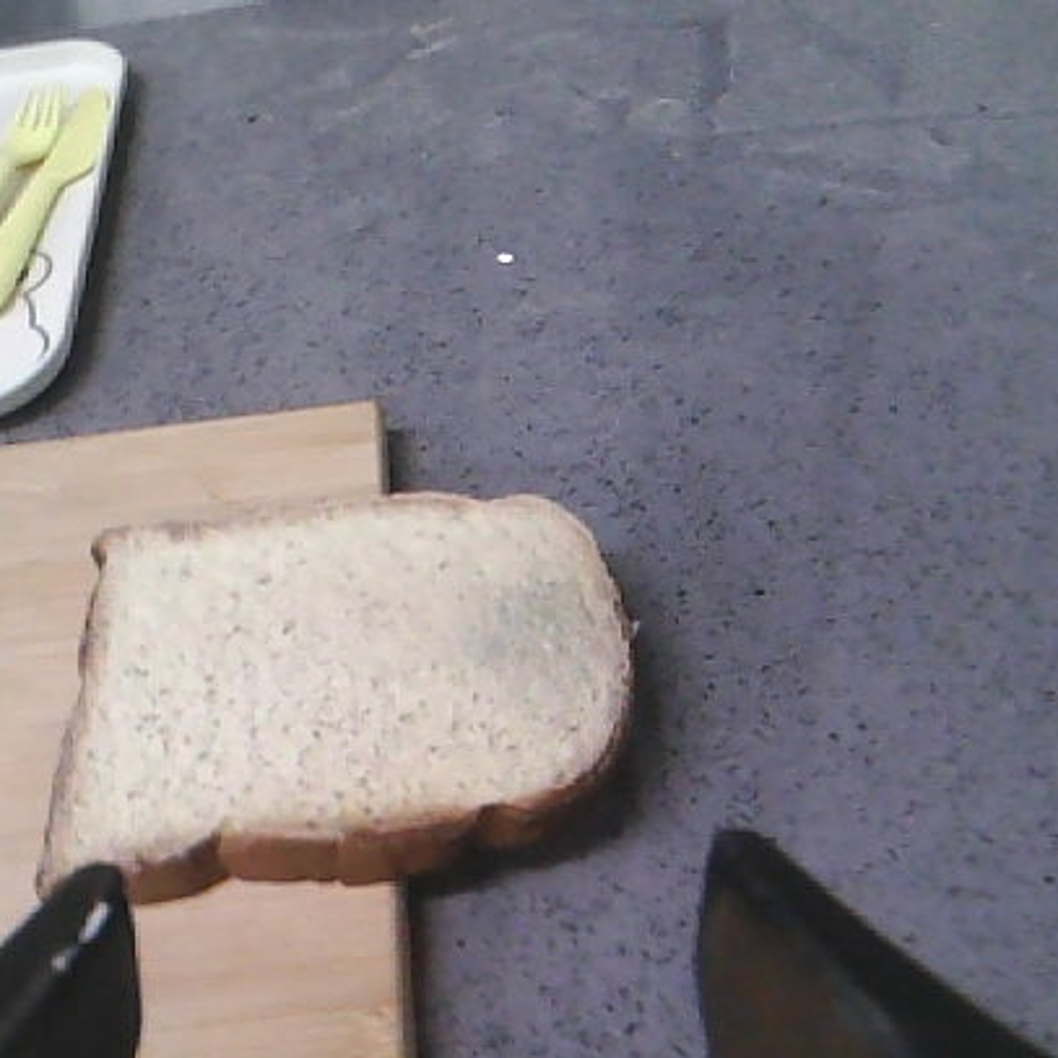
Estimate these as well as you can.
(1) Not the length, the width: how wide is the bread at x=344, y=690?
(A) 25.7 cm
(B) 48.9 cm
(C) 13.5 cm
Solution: (C)
